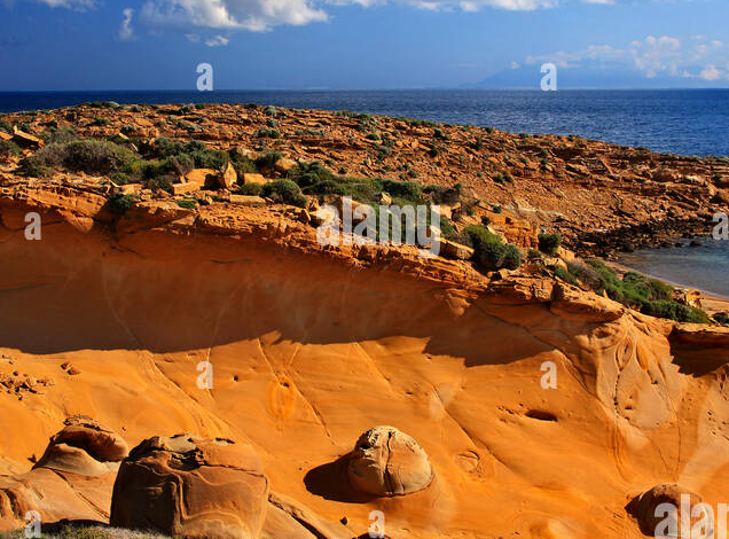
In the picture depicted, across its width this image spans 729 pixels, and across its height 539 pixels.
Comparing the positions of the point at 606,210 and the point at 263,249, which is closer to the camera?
the point at 263,249

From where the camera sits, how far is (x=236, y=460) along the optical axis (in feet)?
27.2

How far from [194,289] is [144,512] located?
225 inches

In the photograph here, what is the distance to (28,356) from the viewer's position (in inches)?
472

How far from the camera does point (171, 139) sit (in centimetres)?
2668

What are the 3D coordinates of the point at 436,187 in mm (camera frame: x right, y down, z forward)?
(2401, -2735, 23833)

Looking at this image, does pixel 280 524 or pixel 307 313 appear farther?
pixel 307 313

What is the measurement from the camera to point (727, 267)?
28829mm

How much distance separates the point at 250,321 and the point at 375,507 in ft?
14.4

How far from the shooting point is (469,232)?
1497cm

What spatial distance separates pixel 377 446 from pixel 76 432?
13.3 feet

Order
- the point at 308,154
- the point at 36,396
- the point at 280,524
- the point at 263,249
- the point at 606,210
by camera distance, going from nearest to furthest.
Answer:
the point at 280,524
the point at 36,396
the point at 263,249
the point at 308,154
the point at 606,210

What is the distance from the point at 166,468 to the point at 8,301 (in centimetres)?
637

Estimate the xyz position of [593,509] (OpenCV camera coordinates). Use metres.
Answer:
(3.37, 3.54, 10.38)

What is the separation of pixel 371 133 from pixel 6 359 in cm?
2918

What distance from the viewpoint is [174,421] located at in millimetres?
11289

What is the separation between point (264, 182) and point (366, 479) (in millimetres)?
8514

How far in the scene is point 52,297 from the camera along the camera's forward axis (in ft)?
41.9

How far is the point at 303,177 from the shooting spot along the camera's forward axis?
1875 cm

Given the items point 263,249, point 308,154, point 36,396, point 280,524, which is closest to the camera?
point 280,524

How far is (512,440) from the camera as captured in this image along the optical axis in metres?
11.5

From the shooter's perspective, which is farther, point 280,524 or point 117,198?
point 117,198

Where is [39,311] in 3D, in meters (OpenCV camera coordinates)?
(-5.70, 0.74, 12.63)
